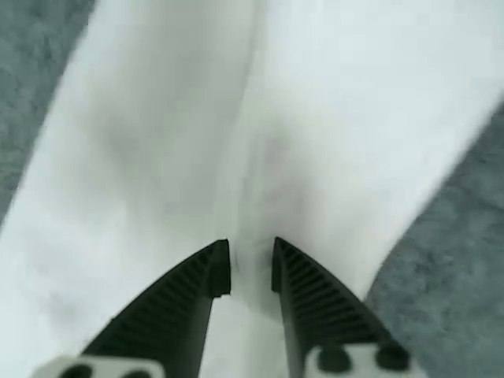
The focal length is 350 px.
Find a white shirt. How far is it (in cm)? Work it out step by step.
Location: (157, 119)
Endpoints: (19, 189), (435, 189)
Apparent size = 435 - 19 = 416 px
Actual size ~ 17.4 cm
Distance = focal length * actual size / apparent size = 350 * 17.4 / 416 = 14.6 cm
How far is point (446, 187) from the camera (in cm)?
13.5
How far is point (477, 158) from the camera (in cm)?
13.2
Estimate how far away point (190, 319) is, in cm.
9.3
